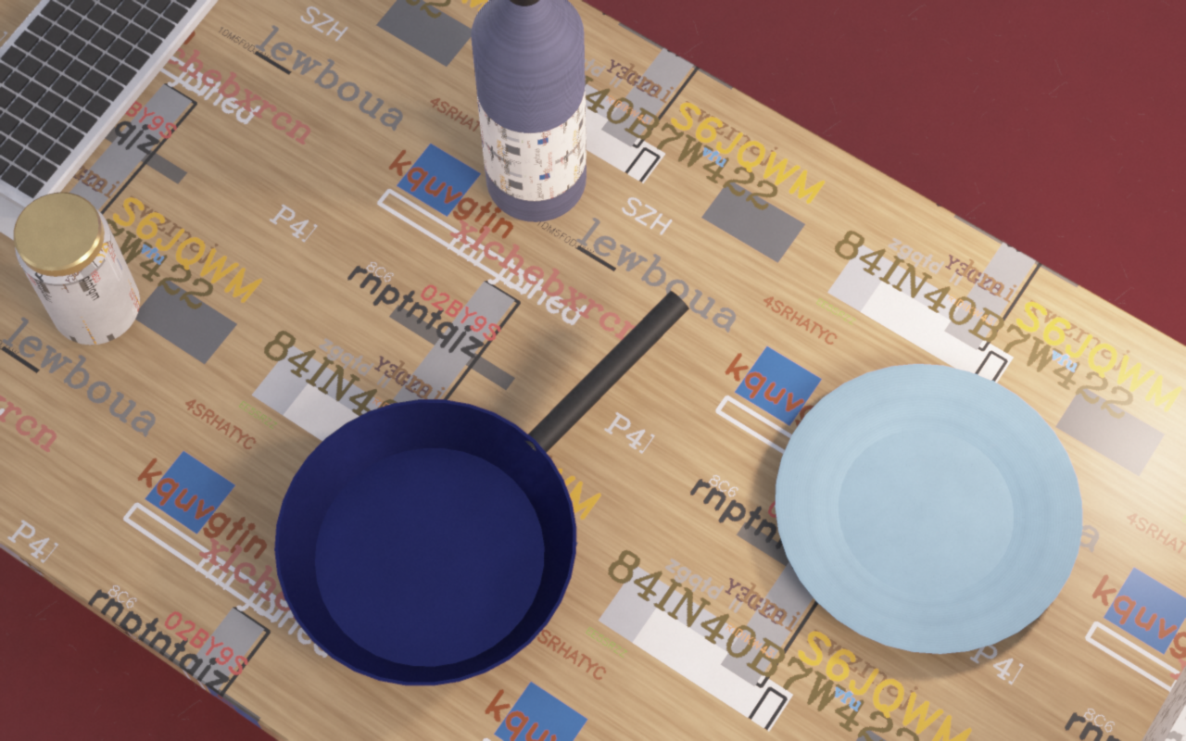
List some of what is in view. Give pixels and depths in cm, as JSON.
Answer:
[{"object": "jar", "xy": [76, 268], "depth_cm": 168.4}, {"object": "plate", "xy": [928, 508], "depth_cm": 174.4}]

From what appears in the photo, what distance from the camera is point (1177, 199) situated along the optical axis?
103.61 inches

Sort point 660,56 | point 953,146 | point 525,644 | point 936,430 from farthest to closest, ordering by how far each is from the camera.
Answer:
point 953,146 → point 660,56 → point 936,430 → point 525,644

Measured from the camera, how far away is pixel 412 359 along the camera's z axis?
5.914 ft

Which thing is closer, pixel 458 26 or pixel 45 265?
pixel 45 265

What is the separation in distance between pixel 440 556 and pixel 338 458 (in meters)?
0.115

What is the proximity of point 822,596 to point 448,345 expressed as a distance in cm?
38.1

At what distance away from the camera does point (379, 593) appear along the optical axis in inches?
67.62

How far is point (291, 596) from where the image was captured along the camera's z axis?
1.679 metres

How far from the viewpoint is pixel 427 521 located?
174.1 centimetres

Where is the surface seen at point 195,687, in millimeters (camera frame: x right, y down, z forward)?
(-446, 356, 2394)

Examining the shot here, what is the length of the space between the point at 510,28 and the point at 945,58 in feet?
4.003

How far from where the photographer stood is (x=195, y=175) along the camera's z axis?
1.873 meters

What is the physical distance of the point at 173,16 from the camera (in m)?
1.918

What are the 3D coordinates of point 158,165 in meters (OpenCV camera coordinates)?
(-0.382, -0.180, 1.877)

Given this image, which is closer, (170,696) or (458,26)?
(458,26)

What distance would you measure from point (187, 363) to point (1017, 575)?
27.95 inches

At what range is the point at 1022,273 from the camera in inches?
72.12
